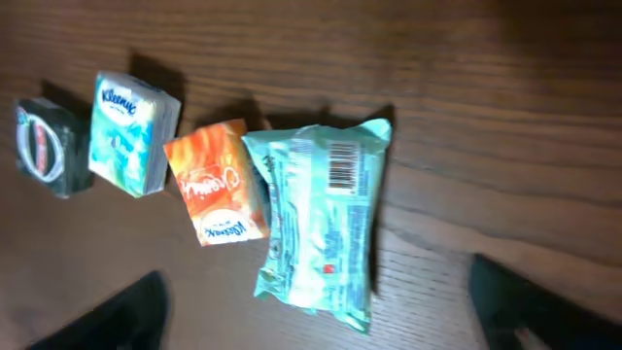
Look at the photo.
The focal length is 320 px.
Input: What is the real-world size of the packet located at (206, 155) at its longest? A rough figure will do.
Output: 7 cm
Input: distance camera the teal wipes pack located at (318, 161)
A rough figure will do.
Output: 17 cm
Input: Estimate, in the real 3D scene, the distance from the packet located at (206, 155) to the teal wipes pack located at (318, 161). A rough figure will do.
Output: 7 cm
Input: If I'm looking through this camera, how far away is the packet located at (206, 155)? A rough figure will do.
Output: 19 cm
